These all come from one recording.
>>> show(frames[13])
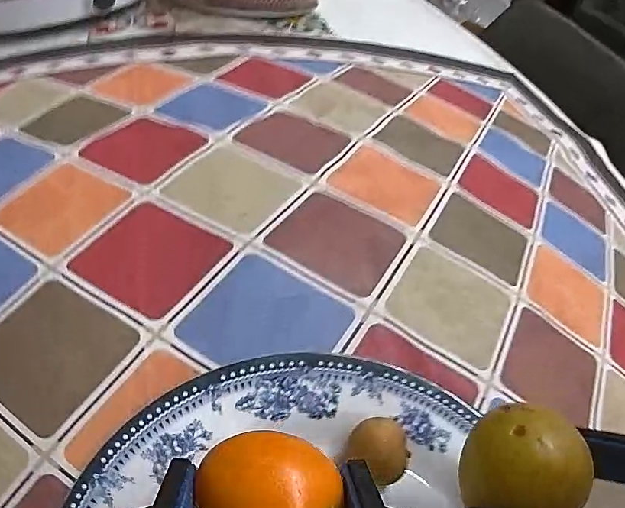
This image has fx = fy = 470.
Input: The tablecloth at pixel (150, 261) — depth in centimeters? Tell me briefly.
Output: About 23.8 centimetres from the camera.
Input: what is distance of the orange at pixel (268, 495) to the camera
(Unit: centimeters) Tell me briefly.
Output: I'd say 8.8 centimetres.
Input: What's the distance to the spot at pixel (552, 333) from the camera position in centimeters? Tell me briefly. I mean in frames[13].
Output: 26.7 centimetres, roughly.
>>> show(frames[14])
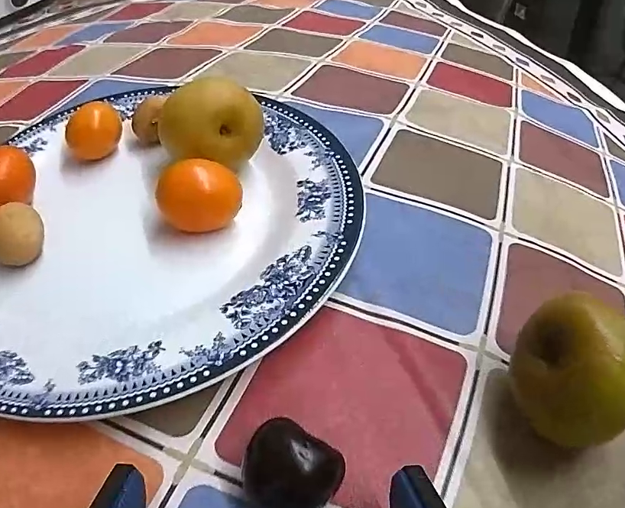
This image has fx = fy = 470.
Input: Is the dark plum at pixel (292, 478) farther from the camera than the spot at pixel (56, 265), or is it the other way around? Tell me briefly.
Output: the spot at pixel (56, 265)
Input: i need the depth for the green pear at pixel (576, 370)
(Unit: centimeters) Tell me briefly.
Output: Maybe 11.6 centimetres.
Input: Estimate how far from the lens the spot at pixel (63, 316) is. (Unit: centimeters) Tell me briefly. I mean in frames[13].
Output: I'd say 20.5 centimetres.
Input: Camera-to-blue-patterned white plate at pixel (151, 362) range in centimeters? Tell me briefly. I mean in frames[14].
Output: I'd estimate 13.8 centimetres.
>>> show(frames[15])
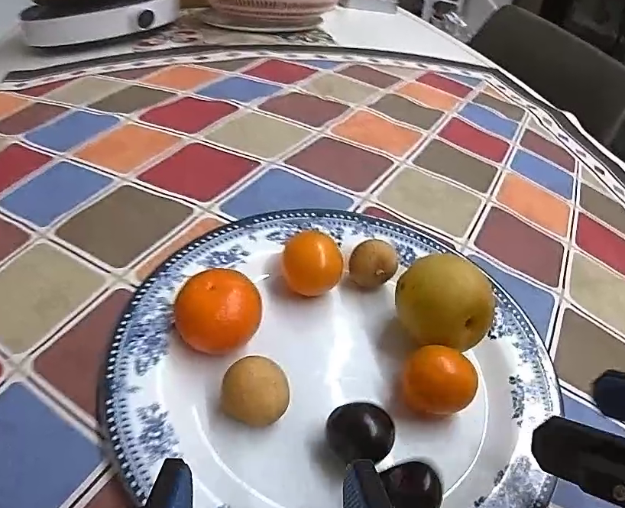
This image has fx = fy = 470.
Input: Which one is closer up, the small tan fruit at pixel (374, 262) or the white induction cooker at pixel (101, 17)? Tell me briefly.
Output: That would be the small tan fruit.
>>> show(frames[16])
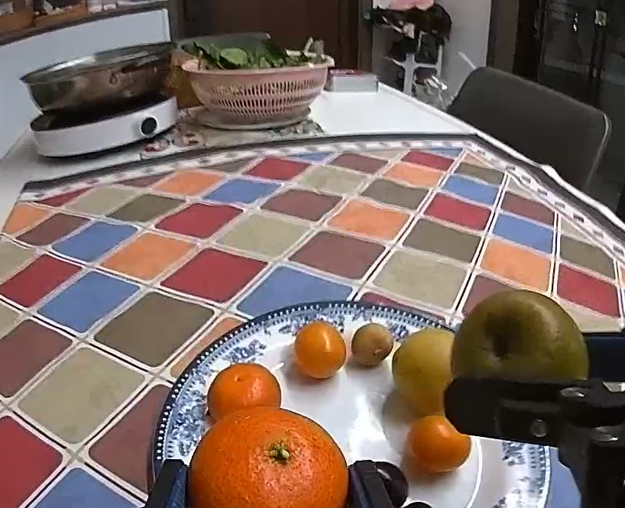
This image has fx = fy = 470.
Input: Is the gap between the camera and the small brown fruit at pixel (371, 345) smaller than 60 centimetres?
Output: Yes.
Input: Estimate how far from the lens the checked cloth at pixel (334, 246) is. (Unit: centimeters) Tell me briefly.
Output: I'd say 42.0 centimetres.
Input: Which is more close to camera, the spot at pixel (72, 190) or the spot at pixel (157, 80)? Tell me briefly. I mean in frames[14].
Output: Looks like the spot at pixel (72, 190).
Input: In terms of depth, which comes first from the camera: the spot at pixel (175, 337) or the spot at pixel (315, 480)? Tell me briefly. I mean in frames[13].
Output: the spot at pixel (315, 480)
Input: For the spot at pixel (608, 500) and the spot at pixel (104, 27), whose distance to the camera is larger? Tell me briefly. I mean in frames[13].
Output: The spot at pixel (104, 27), by depth.
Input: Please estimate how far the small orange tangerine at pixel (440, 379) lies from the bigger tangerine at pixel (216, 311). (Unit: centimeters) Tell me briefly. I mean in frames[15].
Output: Close to 9.9 centimetres.
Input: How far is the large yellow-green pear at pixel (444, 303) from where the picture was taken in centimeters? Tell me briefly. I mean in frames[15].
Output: That's 20.7 centimetres.
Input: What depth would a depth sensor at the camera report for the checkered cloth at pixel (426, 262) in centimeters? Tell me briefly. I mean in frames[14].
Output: The checkered cloth at pixel (426, 262) sits about 19.4 centimetres away.
